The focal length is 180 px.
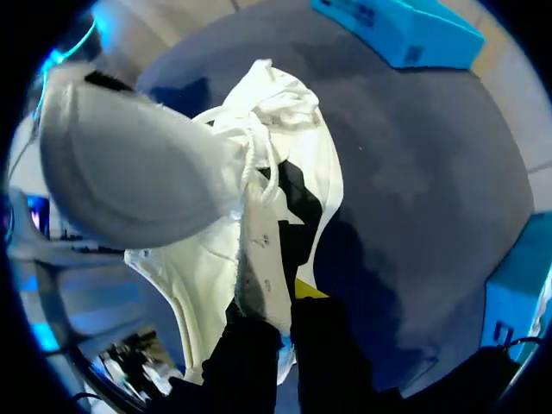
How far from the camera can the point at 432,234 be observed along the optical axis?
0.18 m

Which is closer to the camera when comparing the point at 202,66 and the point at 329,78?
the point at 329,78

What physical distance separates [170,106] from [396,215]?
0.48m

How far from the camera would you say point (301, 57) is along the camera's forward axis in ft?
0.79

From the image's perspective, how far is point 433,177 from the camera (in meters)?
0.19

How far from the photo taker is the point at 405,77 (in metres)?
0.20

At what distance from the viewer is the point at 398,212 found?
0.641 ft

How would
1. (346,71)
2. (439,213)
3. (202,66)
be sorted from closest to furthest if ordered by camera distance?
(439,213) → (346,71) → (202,66)

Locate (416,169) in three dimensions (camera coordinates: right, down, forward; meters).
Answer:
(0.171, -0.057, 0.193)

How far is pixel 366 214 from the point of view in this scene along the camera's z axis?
0.669 feet

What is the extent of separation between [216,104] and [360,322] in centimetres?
40.6

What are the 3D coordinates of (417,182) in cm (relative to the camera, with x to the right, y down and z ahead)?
(17.1, -3.9, 19.2)

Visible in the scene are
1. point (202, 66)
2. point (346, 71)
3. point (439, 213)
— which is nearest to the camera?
point (439, 213)

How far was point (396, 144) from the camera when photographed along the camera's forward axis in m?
0.20

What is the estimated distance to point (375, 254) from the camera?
197 millimetres

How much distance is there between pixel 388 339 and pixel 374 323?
43 millimetres

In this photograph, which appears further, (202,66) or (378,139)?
(202,66)

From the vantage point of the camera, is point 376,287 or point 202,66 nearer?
point 376,287

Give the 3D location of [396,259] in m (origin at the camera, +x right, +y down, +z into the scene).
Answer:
(0.135, 0.058, 0.191)

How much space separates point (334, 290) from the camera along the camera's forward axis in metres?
0.20

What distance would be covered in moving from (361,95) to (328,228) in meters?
0.20

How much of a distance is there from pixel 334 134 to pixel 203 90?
0.28m

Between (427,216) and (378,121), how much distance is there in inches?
5.76
